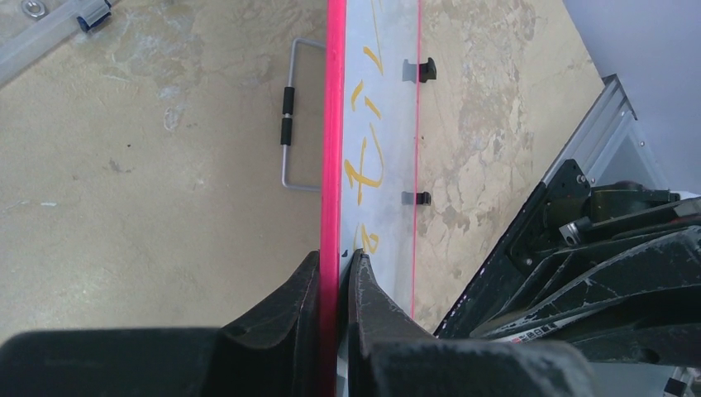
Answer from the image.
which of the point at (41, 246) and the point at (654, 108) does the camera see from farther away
The point at (654, 108)
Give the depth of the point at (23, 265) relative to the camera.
0.267 m
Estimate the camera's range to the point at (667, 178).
0.679 m
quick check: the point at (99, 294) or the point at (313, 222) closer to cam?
The point at (99, 294)
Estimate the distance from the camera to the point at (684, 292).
0.153 m
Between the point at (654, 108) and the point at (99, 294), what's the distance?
0.826 m
